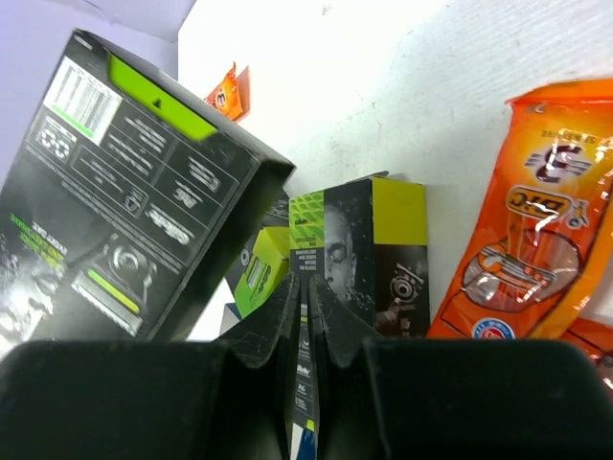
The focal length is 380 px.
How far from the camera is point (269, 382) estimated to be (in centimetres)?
6.7

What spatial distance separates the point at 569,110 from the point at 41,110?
0.242m

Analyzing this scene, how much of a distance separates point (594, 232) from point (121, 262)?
0.213 metres

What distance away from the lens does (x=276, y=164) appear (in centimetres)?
15.1

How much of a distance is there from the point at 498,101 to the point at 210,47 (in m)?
0.548

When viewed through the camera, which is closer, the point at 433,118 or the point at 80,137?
the point at 80,137

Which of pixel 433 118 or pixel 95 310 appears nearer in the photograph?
pixel 95 310

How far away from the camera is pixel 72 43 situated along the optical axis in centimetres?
15.0

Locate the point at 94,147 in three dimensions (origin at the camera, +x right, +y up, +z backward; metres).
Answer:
(-0.086, 0.033, -0.152)

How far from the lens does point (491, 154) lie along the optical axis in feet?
0.758

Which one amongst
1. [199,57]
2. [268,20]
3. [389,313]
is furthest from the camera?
[199,57]

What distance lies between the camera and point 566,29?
0.201 m

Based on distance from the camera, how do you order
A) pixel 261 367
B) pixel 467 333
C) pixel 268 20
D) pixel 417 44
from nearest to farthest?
pixel 261 367, pixel 467 333, pixel 417 44, pixel 268 20

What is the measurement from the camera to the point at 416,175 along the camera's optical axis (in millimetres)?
277

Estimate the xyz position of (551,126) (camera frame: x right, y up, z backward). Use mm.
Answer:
(125, 52, -190)

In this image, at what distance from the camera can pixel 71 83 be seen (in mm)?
151

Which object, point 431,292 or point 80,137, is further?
point 431,292

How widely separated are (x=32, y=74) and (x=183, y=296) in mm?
737

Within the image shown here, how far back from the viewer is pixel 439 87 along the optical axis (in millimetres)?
265

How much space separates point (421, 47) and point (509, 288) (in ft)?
0.607

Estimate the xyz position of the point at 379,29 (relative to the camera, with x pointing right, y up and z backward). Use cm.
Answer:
(6.3, 16.7, -31.4)

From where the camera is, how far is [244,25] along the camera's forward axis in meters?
0.532

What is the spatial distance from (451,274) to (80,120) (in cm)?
22.5
